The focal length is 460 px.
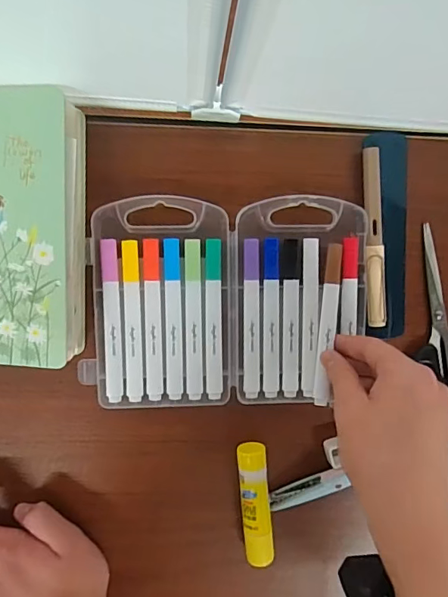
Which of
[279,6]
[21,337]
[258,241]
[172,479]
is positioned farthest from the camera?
[279,6]

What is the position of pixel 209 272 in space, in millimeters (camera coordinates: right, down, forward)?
(-11, -20, 358)

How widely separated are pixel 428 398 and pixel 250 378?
137 mm

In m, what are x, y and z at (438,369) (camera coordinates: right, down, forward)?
(0.178, 0.059, 0.384)

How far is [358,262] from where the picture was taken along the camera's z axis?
365 mm

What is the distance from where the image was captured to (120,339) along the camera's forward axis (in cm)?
35.7

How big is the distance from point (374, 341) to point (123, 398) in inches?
7.75

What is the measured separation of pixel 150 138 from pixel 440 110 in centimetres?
62.2

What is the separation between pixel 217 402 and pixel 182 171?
0.185 metres

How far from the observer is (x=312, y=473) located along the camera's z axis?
1.267ft

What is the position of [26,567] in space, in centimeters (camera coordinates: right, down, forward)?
(-15.1, 20.6, 35.3)

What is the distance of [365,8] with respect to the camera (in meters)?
0.793

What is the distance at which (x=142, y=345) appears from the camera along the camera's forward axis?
360 millimetres

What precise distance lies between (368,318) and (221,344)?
0.119 metres

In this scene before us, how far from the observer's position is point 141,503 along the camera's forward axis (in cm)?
39.8

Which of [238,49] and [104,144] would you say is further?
[238,49]

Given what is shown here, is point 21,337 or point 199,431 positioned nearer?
point 21,337

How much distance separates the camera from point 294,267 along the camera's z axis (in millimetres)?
362

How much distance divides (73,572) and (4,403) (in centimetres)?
14.2

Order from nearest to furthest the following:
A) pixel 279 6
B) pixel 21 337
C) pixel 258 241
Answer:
pixel 21 337
pixel 258 241
pixel 279 6

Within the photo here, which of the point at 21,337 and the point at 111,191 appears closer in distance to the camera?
the point at 21,337

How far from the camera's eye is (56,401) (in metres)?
0.375

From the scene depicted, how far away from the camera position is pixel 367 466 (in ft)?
0.913
